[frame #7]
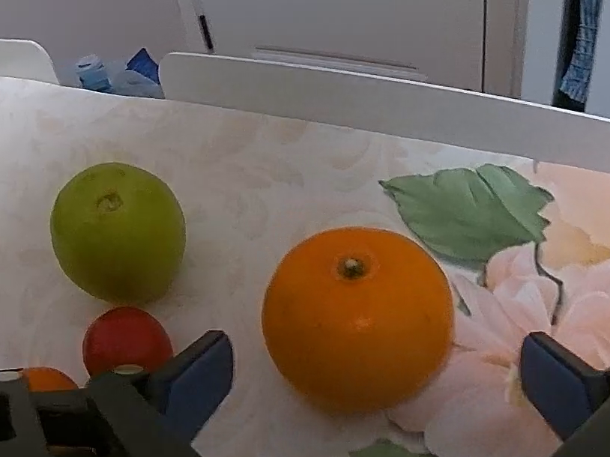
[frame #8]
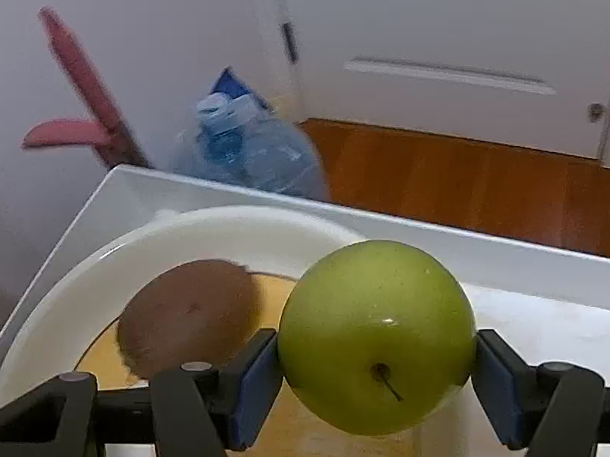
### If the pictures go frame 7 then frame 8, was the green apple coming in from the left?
yes

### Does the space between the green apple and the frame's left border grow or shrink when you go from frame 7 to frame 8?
grow

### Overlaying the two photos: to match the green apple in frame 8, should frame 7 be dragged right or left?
right

